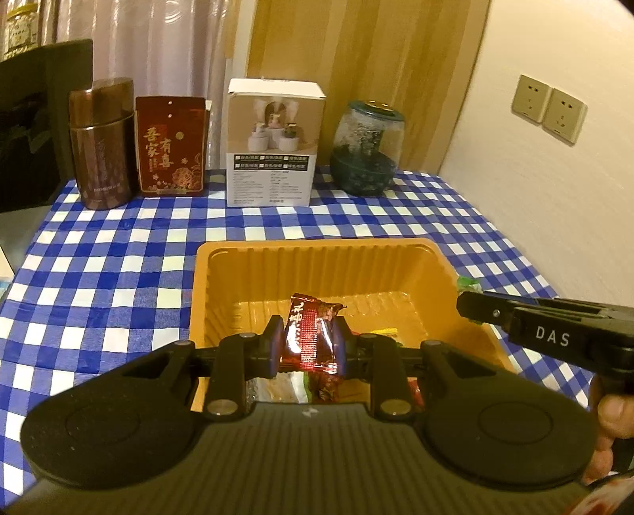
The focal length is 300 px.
please estimate depth for the dark red snack packet at pixel [311, 337]
Report lengths in centimetres.
Answer:
14.9 centimeters
Compute the depth of the spot at pixel [64, 225] in camera coordinates. Report lengths in centimetres.
Answer:
33.9 centimeters
How far away does the orange tray at pixel [317, 254] sit from the point where this was shot in centimetres?
Answer:
31.1 centimeters
Give the range difference of the spot at pixel [432, 185] relative to the spot at pixel [525, 76]. Report lengths in centimetres.
Answer:
24.7 centimeters
